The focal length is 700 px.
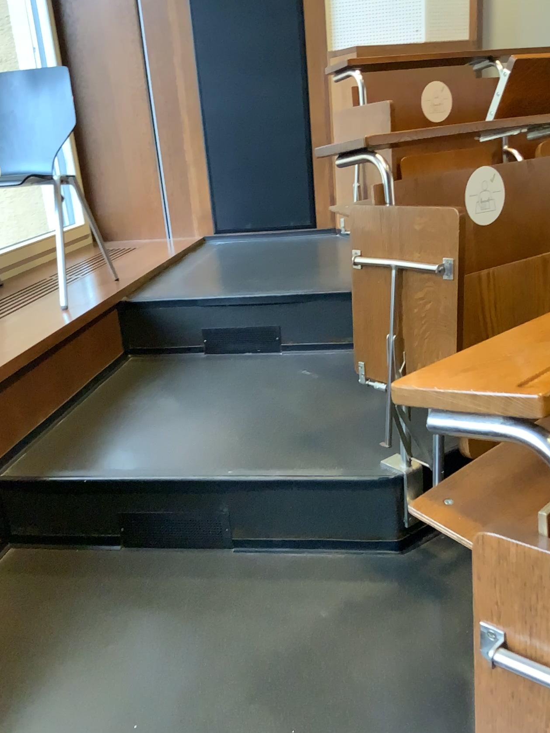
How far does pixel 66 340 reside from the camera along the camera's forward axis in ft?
7.54

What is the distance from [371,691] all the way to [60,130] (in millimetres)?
2048

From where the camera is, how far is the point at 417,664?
1.37 m

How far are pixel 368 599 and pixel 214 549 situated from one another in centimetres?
45

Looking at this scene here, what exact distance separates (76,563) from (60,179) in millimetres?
1424

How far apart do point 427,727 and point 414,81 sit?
2.20m

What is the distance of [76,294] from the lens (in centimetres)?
271

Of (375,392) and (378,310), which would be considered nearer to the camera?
(378,310)

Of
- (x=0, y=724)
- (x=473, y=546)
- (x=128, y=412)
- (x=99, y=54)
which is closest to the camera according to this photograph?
(x=473, y=546)

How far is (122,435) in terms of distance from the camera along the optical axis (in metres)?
2.05

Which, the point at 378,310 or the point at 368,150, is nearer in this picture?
the point at 378,310

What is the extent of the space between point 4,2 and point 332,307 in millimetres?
2488

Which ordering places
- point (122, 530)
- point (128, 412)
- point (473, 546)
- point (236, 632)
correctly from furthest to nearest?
point (128, 412) → point (122, 530) → point (236, 632) → point (473, 546)

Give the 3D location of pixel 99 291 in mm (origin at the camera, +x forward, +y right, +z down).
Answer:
(2782, -697, -299)

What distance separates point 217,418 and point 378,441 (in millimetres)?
529

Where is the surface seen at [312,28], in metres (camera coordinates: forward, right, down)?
(3.42, 0.18, -1.65)

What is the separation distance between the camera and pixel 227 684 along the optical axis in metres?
1.37

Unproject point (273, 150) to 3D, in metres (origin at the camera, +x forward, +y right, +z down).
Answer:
(3.70, -0.01, -1.14)

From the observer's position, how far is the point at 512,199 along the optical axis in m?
1.83

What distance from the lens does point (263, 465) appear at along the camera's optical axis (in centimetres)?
180

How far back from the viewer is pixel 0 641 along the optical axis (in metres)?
1.54

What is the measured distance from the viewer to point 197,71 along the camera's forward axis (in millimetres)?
3614
